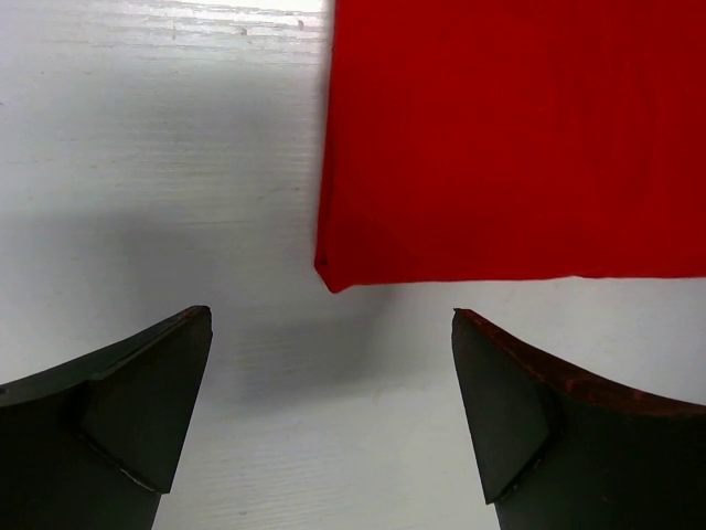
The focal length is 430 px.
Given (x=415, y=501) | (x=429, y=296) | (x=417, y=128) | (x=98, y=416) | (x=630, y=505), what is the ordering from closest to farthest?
(x=630, y=505)
(x=98, y=416)
(x=417, y=128)
(x=429, y=296)
(x=415, y=501)

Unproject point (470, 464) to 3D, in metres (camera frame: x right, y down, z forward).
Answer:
(0.074, 0.115, 0.253)

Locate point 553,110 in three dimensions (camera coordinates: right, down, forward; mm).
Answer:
(79, -60, 163)

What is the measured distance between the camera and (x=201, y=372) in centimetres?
14.3

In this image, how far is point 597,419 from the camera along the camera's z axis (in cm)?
6.2

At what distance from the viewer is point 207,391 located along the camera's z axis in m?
0.193

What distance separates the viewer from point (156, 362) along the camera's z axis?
4.31 inches

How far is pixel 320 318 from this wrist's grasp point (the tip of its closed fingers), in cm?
4.0

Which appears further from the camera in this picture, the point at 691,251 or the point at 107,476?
the point at 691,251

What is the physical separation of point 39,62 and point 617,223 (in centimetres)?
22.8

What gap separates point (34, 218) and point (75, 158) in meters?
0.026

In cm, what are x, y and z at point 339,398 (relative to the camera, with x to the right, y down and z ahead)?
(-0.3, 6.2, 21.0)

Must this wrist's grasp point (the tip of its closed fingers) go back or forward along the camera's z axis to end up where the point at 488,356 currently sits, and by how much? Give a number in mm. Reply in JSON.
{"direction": "back", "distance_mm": 39}

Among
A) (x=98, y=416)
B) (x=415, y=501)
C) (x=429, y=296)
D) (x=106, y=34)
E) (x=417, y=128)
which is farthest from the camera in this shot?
(x=415, y=501)

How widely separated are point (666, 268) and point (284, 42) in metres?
0.207

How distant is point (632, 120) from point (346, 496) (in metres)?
0.231

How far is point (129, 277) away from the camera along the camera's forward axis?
0.538ft

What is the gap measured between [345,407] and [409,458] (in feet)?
0.188

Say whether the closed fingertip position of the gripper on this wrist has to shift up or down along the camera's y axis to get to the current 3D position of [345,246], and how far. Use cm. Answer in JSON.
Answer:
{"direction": "up", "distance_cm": 2.6}

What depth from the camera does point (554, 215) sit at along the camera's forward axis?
183 millimetres

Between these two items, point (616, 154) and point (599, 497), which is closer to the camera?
point (599, 497)

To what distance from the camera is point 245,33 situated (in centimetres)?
13.8

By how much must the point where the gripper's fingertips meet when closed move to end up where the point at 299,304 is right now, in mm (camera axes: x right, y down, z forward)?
(-14, -2, 34)

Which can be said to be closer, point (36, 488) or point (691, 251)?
point (36, 488)

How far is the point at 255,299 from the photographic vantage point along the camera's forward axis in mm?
179

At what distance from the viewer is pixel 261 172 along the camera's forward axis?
158mm

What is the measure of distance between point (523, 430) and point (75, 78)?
159 millimetres
